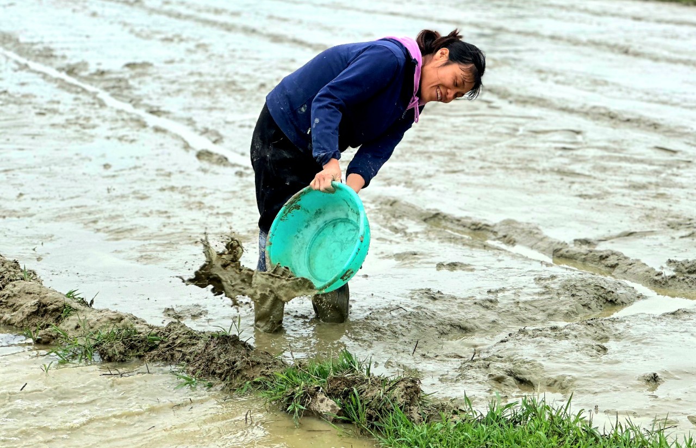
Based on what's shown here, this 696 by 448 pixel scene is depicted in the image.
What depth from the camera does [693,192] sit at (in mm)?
11070

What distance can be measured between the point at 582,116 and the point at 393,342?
332 inches

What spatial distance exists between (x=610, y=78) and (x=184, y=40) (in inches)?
316

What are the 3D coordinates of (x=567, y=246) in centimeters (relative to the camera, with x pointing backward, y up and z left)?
(-942, -14, -137)

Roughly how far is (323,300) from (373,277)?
1338 millimetres

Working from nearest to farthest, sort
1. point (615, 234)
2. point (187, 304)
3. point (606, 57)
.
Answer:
point (187, 304) < point (615, 234) < point (606, 57)

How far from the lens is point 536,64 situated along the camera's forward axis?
19578 millimetres

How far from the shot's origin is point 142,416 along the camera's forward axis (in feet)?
18.7

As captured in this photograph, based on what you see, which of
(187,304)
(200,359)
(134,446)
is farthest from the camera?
(187,304)

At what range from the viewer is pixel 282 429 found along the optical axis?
5617 mm

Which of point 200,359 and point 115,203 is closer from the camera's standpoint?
point 200,359

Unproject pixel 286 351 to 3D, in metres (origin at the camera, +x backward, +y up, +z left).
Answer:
(-6.88, -0.58, 0.28)

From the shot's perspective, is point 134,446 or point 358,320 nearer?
point 134,446

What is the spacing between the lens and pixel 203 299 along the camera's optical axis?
797 centimetres

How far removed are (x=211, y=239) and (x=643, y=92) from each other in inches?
330

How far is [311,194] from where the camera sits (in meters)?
6.93

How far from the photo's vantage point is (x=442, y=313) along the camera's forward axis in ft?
25.0

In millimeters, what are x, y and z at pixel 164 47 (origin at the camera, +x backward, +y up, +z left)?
(-22281, 2610, 2711)

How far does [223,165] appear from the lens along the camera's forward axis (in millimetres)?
12828

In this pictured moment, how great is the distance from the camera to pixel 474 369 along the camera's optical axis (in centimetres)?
645

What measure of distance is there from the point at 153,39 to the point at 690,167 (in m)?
12.9

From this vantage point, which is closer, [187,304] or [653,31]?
[187,304]

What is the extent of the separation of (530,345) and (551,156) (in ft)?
20.0
